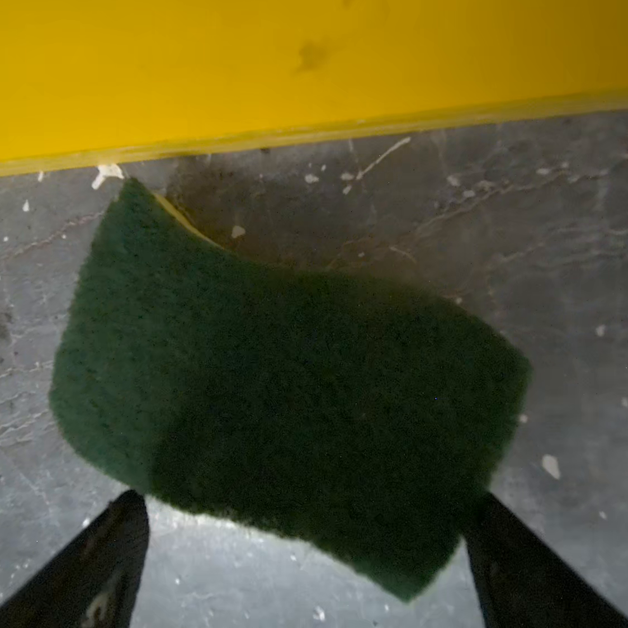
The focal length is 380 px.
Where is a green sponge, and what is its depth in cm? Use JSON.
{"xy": [306, 405], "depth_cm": 9.0}
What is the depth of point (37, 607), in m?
0.061
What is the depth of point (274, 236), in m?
0.113
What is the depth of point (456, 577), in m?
0.113
